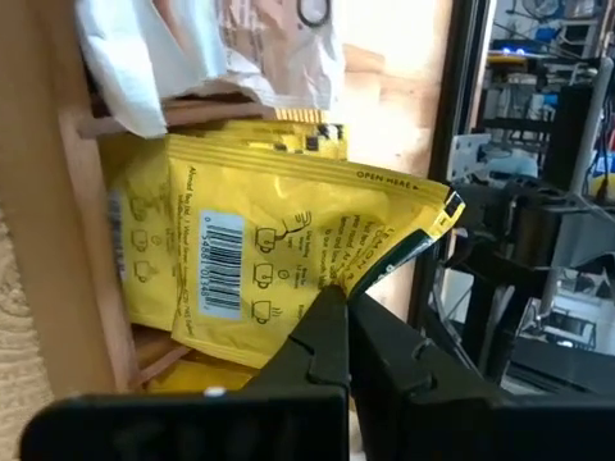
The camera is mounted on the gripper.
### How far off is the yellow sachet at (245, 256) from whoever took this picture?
around 4.3 inches

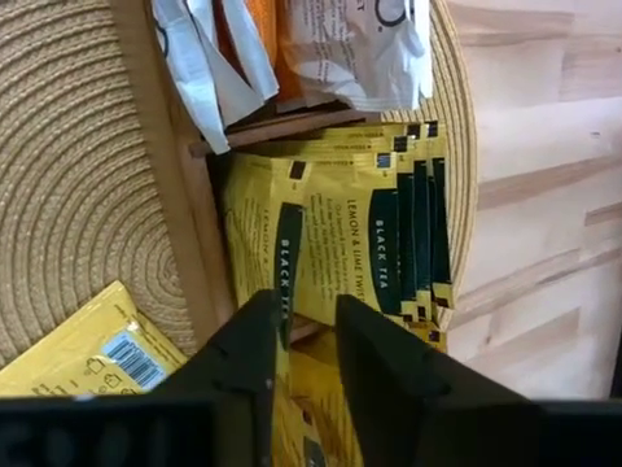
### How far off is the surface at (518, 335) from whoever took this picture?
around 13.5 inches

